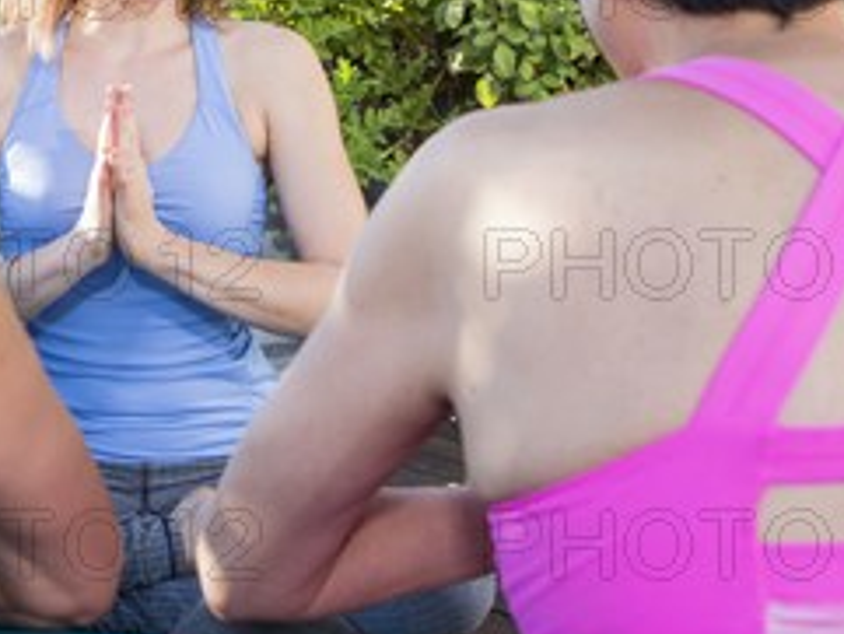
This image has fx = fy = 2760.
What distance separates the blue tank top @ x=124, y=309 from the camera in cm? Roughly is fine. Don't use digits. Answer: Two hundred seventy-one centimetres.
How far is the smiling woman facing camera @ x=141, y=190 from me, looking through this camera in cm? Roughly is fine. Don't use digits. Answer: Two hundred sixty-four centimetres.
